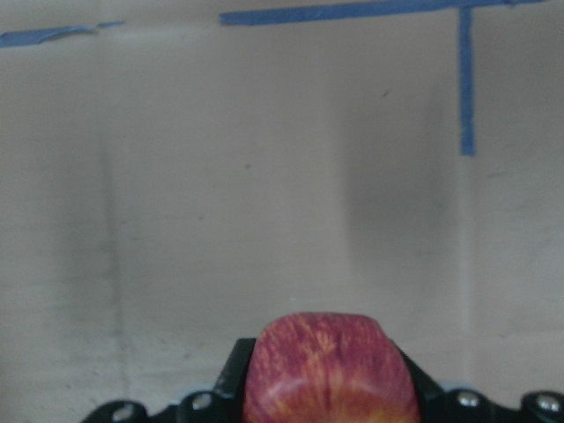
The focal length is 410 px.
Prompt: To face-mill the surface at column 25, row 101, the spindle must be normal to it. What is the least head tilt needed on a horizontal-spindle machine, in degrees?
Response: Approximately 90 deg

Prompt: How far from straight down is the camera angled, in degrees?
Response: Approximately 4 deg

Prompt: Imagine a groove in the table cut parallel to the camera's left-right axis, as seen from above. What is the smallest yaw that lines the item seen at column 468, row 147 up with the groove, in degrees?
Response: Approximately 87 deg

